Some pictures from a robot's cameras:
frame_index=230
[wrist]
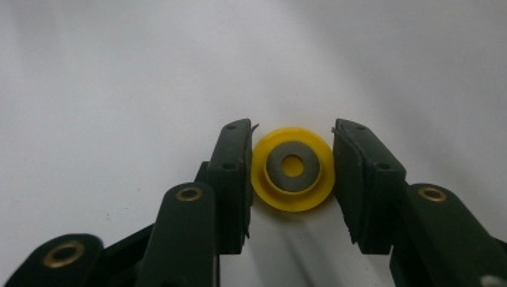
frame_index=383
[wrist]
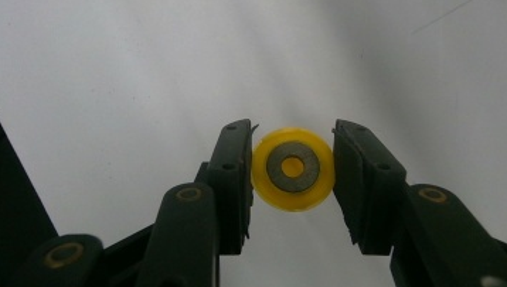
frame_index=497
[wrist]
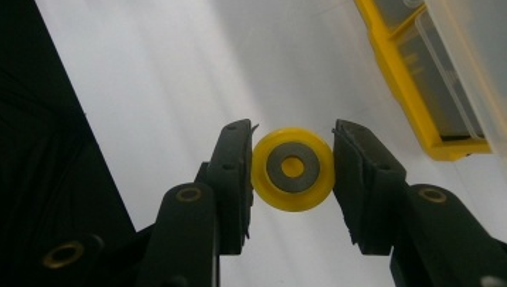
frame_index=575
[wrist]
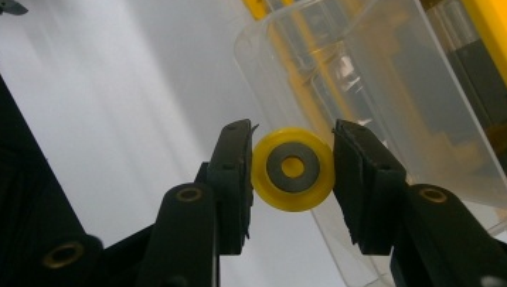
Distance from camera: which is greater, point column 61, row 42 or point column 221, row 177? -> point column 61, row 42
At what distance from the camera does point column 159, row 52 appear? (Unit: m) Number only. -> 0.408
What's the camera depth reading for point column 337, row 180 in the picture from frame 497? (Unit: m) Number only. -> 0.091
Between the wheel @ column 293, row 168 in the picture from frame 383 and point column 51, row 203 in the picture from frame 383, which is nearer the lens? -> wheel @ column 293, row 168 in the picture from frame 383
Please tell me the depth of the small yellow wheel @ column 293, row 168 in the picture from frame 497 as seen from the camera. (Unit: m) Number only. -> 0.088
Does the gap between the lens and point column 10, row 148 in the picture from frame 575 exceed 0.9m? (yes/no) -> No.
